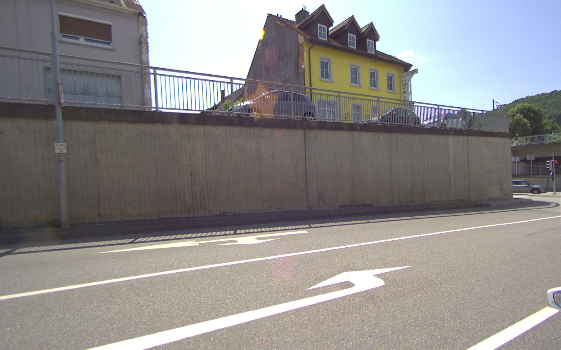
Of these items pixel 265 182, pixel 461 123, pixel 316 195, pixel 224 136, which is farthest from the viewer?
pixel 461 123

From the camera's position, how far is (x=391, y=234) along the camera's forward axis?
7.44m

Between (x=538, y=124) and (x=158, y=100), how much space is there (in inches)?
3550

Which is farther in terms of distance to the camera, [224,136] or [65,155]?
[224,136]

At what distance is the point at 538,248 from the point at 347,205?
275 inches

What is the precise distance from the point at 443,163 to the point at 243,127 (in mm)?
12251

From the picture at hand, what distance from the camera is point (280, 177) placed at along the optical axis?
10807mm

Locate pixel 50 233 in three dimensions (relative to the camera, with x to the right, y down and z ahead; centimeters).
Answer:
(-521, 121, 647)

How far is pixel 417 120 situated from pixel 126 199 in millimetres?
14121

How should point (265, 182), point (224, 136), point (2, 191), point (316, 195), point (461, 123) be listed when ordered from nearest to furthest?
1. point (2, 191)
2. point (224, 136)
3. point (265, 182)
4. point (316, 195)
5. point (461, 123)

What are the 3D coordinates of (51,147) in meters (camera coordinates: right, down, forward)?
(-5.64, -0.69, 7.02)

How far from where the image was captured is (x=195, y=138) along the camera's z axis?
30.2 ft

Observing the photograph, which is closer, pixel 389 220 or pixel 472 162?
pixel 389 220

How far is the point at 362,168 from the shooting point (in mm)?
13032

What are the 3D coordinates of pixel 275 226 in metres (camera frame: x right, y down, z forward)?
(-0.21, 1.37, 8.31)

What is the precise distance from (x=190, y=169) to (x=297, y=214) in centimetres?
382

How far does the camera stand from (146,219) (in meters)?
8.43

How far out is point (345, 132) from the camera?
41.1ft

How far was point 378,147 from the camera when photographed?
13.6 meters

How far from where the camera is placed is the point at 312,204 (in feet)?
37.9

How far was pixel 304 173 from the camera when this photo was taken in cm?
1137

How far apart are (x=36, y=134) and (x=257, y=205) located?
21.1 ft
